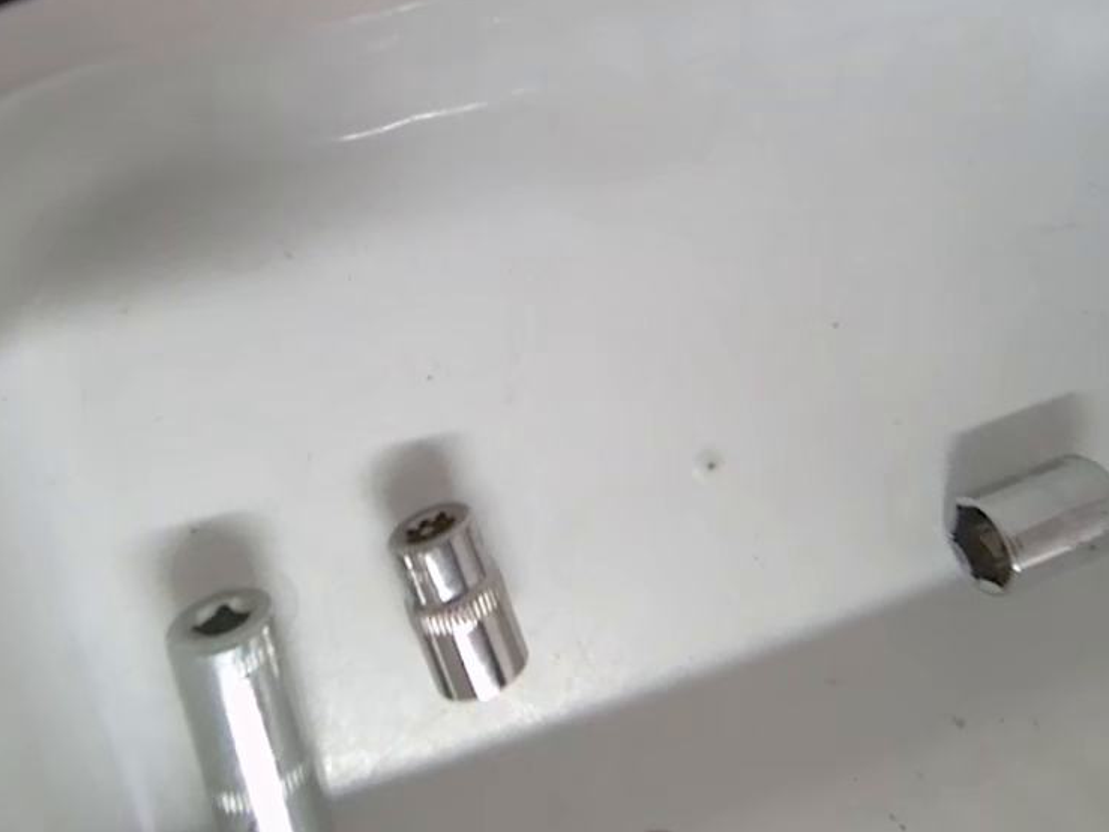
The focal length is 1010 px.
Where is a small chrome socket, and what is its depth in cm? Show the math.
Position in the image: (464, 620)
Edge pixels: (426, 510), (490, 696)
Apparent size = √((490 − 426)² + (696 − 510)²) = 197 px
Physical size ≈ 3.3 cm
Depth = focal length × physical size / apparent size = 1010 × 3.3 / 197 = 16.9 cm
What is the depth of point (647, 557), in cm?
17.3
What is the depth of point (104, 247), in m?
0.14
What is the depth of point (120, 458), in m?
0.15
